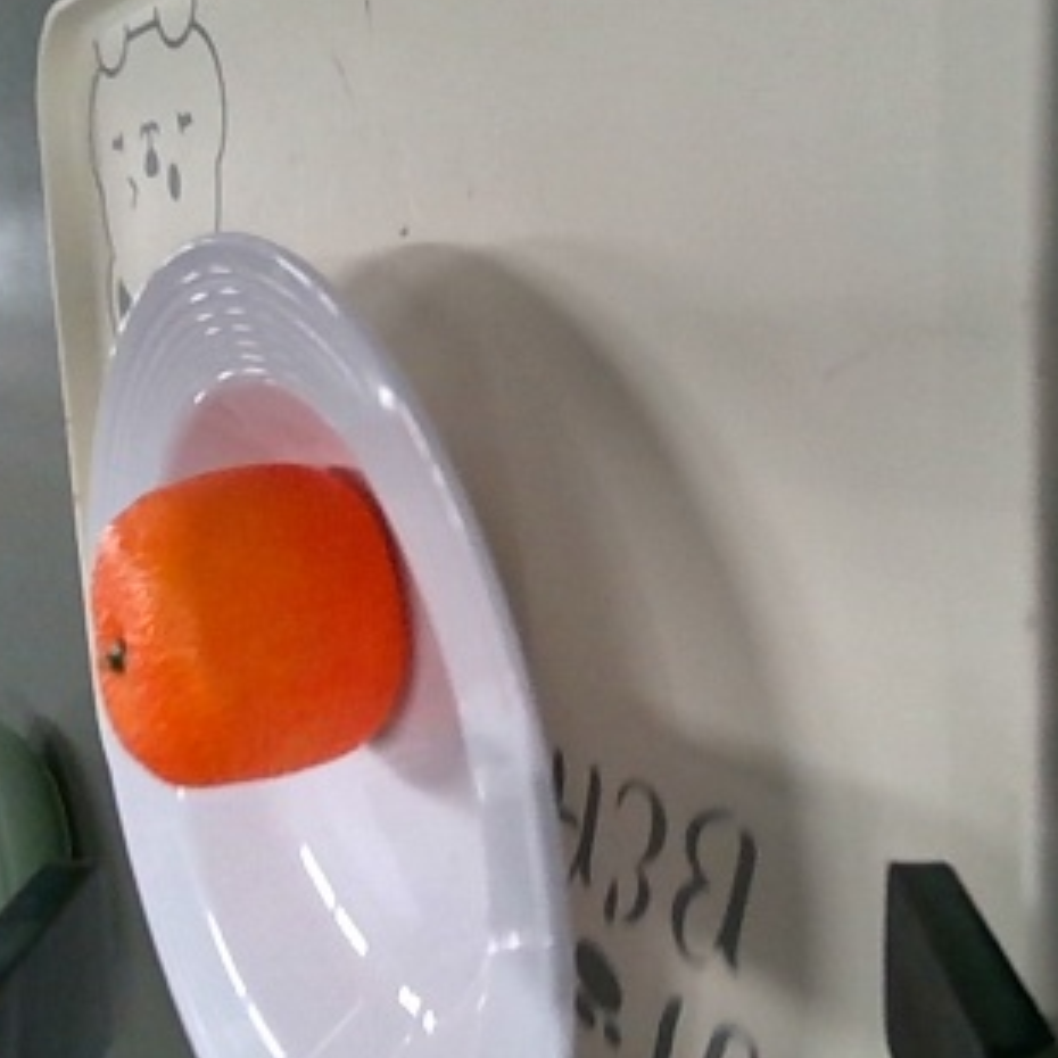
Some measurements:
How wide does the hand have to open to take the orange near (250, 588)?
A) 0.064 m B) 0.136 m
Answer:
A) 0.064 m
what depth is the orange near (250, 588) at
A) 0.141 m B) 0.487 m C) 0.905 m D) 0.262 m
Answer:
D) 0.262 m
